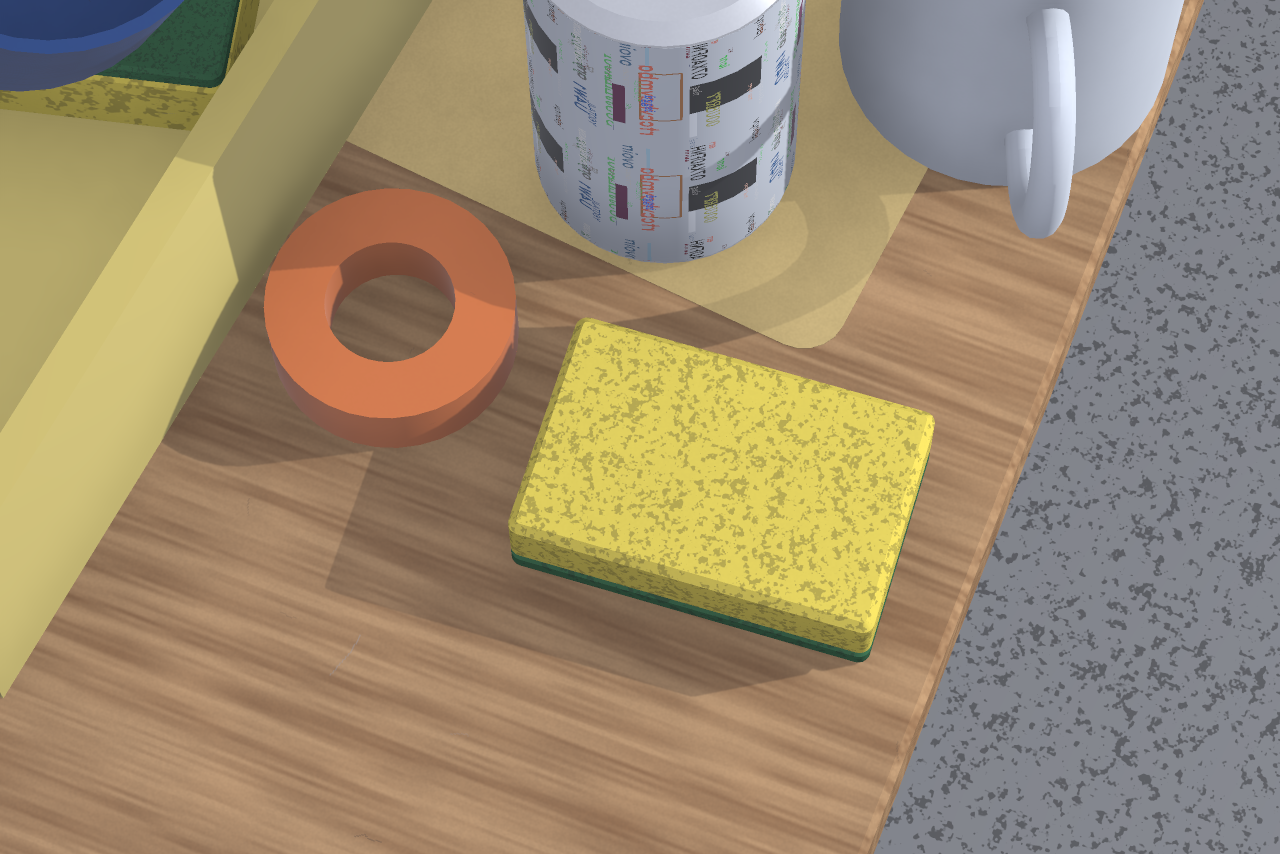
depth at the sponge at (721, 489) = 0.891 m
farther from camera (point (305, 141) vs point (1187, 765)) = point (1187, 765)
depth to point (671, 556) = 0.884 m
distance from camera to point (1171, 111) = 1.875 m
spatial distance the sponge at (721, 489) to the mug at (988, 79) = 0.117 m
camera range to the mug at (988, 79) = 0.897 m
